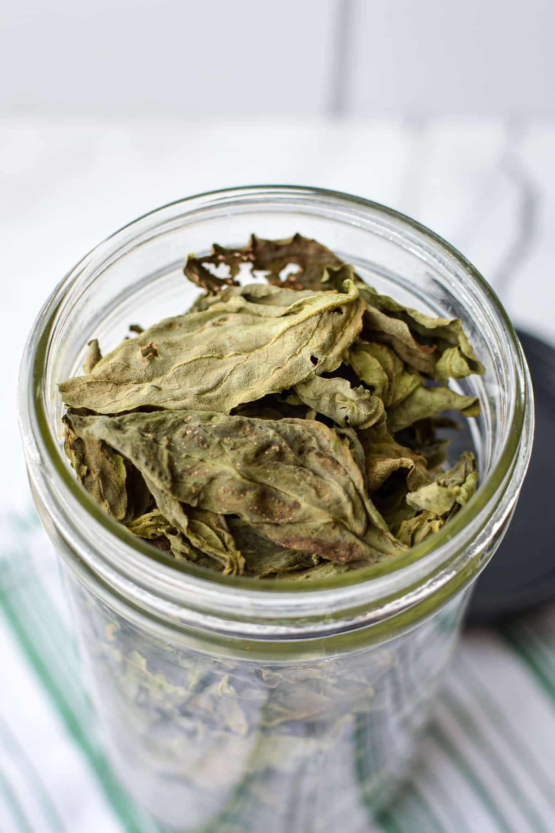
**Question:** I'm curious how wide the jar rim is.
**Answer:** ~0.079 m.

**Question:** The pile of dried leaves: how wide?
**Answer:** ~0.068 m.

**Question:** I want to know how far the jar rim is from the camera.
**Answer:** ~0.209 m.

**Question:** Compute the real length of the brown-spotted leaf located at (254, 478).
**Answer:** ~0.055 m.

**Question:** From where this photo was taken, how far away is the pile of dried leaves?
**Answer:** ~0.237 m.

